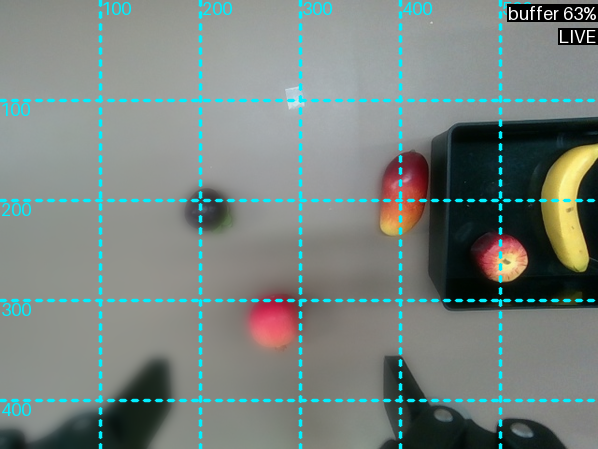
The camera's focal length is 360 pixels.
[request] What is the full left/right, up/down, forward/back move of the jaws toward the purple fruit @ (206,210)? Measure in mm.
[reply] left: 126, up: 56 and forward: 355
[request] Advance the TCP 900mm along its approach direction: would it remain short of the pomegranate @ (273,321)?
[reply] No
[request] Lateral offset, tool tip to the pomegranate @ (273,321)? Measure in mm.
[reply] left: 32
